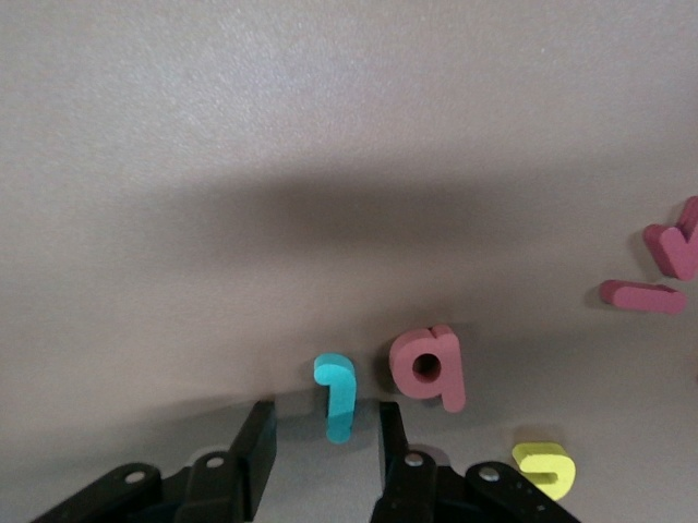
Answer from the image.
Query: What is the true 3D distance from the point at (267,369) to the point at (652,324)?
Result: 14.6 cm
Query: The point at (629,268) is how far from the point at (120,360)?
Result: 18.5 cm
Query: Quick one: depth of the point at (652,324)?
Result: 16.0 cm
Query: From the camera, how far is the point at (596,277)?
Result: 15.3 cm
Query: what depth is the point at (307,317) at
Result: 14.8 cm
